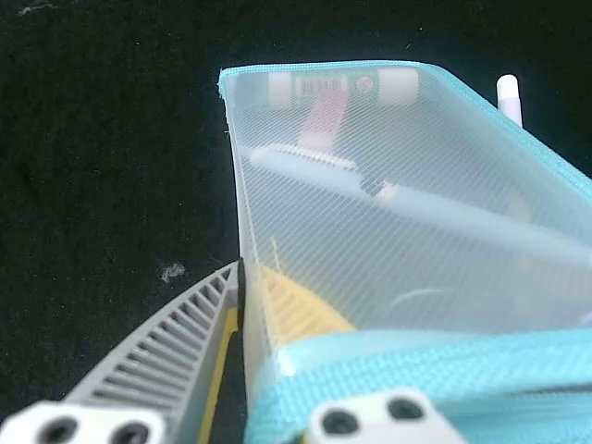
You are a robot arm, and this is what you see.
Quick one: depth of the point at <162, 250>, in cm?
23.2
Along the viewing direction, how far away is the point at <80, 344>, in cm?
22.9
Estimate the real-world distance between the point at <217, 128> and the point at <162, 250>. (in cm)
7.5
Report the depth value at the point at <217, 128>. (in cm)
23.7
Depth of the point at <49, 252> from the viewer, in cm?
23.2
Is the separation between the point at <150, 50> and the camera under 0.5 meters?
yes
